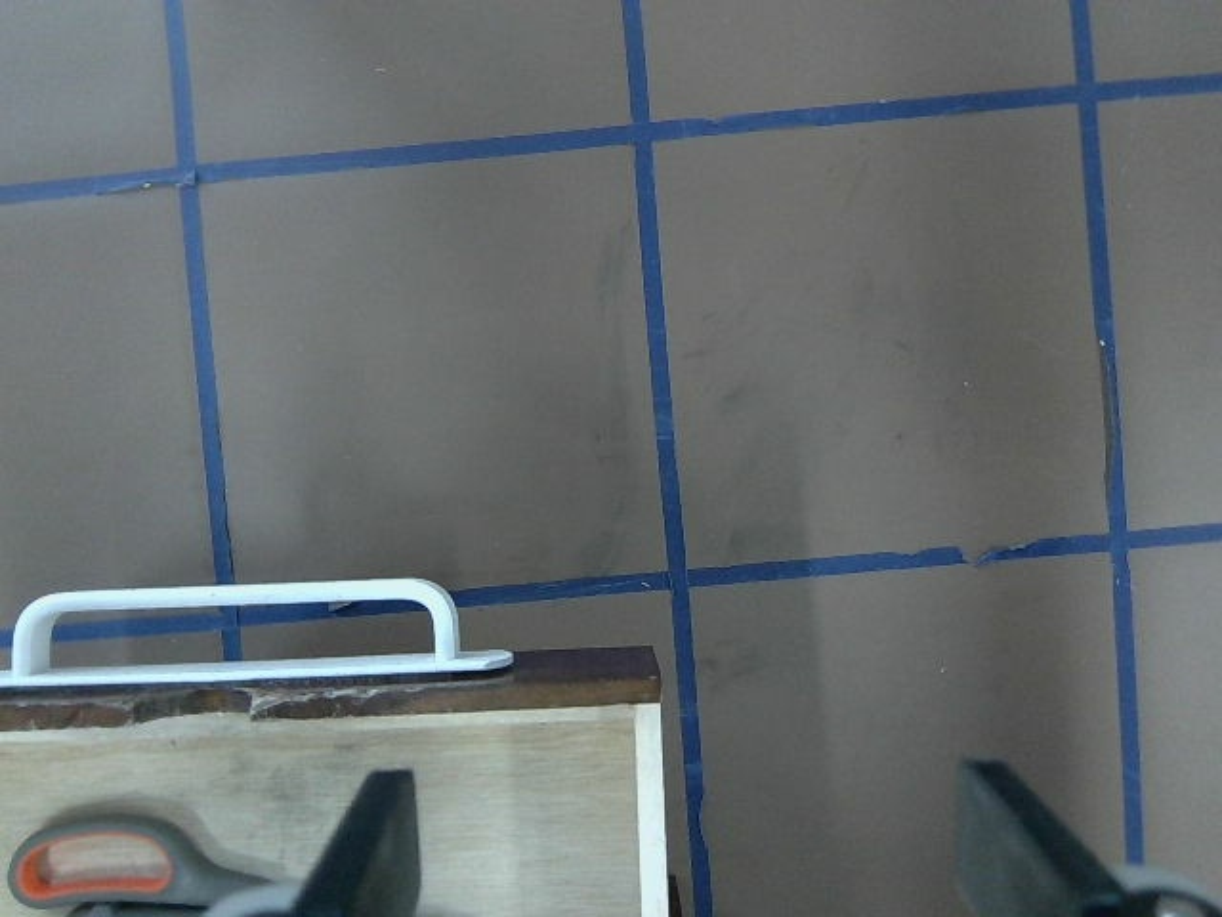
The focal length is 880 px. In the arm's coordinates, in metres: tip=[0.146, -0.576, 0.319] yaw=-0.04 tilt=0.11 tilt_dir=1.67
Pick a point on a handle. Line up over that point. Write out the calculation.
Handle: pixel (31, 635)
Where the gripper would land: (649, 576)
Gap right in the image ≈ -0.291 m
Gap up in the image ≈ -0.016 m
Image right, in the arm's axes = (cos(yaw), sin(yaw)) = (cos(-0.04), sin(-0.04)) = (0.999, -0.040)
Image up, in the arm's axes = (-sin(yaw), cos(yaw)) = (0.040, 0.999)
Move = gap right × image right + gap up × image up = -0.291 × (0.999, -0.040) + (-0.016) × (0.040, 0.999) = (-0.291, -0.004) m
Goal = tip + move = (0.146, -0.576) + (-0.291, -0.004) = (-0.145, -0.580) m
Distance to move = √((-0.291)² + (-0.004)²) = 0.291 m
Lined up before moving (within 0.02 m)? 0.291 ≥ 0.02, so no
